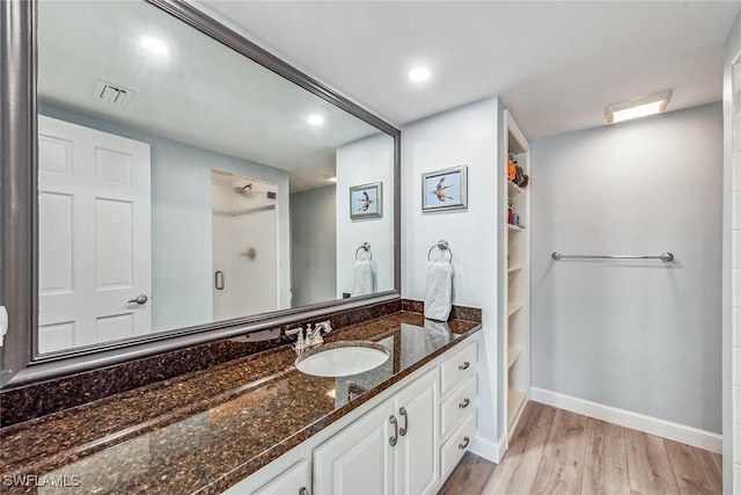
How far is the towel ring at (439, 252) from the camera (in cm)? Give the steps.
Edges: (427, 255), (453, 255)
Real size ≈ 17.2 cm
Size in the image = 453 - 427 = 26 px
Focal length ≈ 300 px
Depth = focal length × real size / size in the image = 300 × 17.2 / 26 = 198.5 cm
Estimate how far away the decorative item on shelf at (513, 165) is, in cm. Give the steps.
Edges: (511, 153), (511, 181)
Real size ≈ 19.2 cm
Size in the image = 181 - 153 = 28 px
Depth = focal length × real size / size in the image = 300 × 19.2 / 28 = 205.7 cm
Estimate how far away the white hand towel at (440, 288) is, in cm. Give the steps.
Edges: (440, 261), (437, 321)
Real size ≈ 37.9 cm
Size in the image = √((440 - 437)² + (321 - 261)²) = 60 px
Depth = focal length × real size / size in the image = 300 × 37.9 / 60 = 189.5 cm
